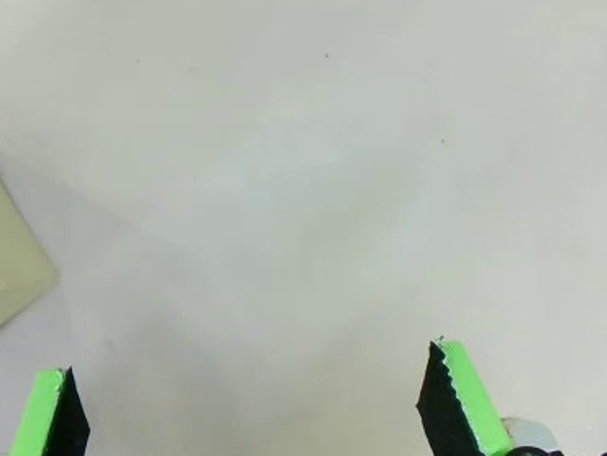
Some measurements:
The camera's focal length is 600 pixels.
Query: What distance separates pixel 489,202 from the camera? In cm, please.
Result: That's 23.9cm.
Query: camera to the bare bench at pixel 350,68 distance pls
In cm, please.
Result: 24.2cm or so.
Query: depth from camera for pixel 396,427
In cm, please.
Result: 23.5cm.
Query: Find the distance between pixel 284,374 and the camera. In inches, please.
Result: The depth is 9.3in.
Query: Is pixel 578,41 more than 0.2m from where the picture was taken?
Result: Yes.
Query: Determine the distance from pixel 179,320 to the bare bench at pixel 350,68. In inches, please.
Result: Just about 5.0in.
